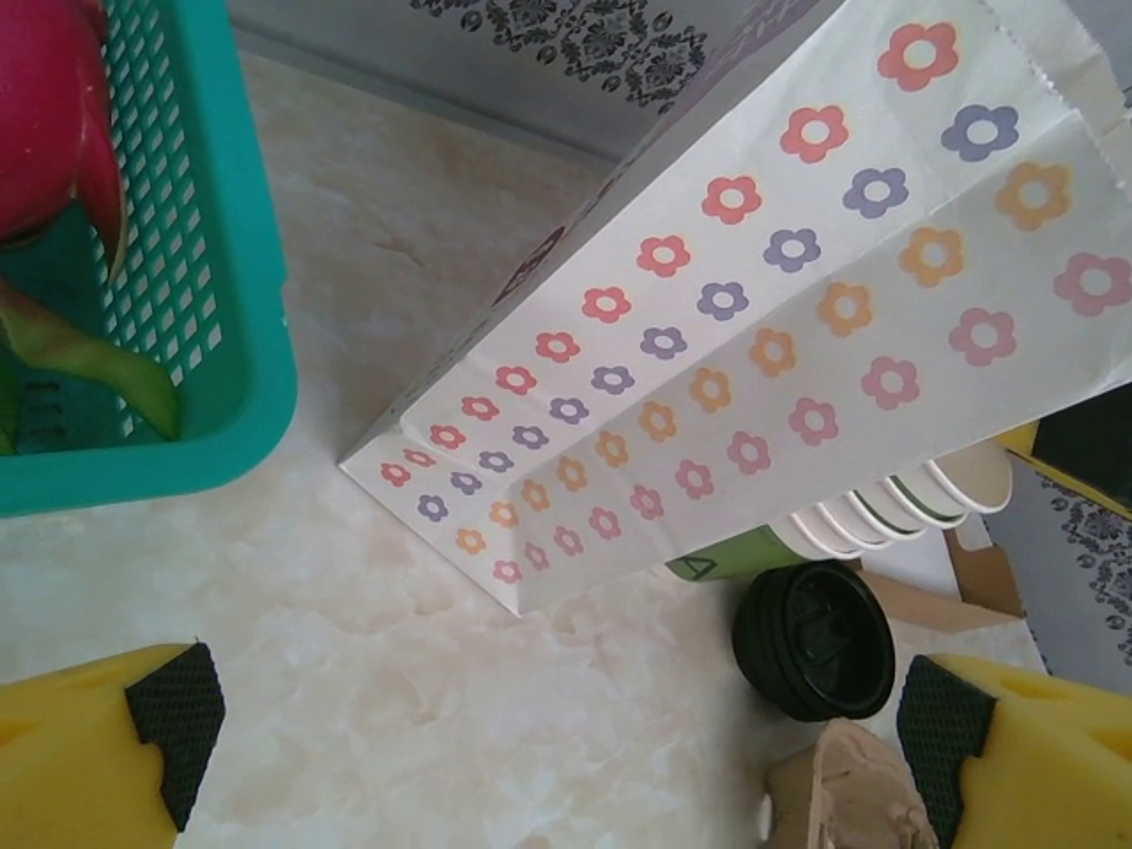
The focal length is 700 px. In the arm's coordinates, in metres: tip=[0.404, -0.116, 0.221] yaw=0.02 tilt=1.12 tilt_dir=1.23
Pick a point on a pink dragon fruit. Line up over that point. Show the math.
Pink dragon fruit: pixel (45, 107)
Going straight down, the gripper lands at: (204, 783)
Gap right in the picture ≈ -0.110 m
Gap up in the picture ≈ 0.174 m
Picture right, in the arm's axes = (cos(yaw), sin(yaw)) = (cos(0.02), sin(0.02)) = (1.000, 0.020)
Picture up, in the arm's axes = (-sin(yaw), cos(yaw)) = (-0.020, 1.000)
Move = gap right × picture right + gap up × picture up = -0.110 × (1.000, 0.020) + 0.174 × (-0.020, 1.000) = (-0.113, 0.172) m
New position = tip + move = (0.404, -0.116) + (-0.113, 0.172) = (0.291, 0.056) m
Distance to move = √((-0.113)² + 0.172²) = 0.206 m
Lined up before moving (within 0.02 m)? 0.206 ≥ 0.02, so no
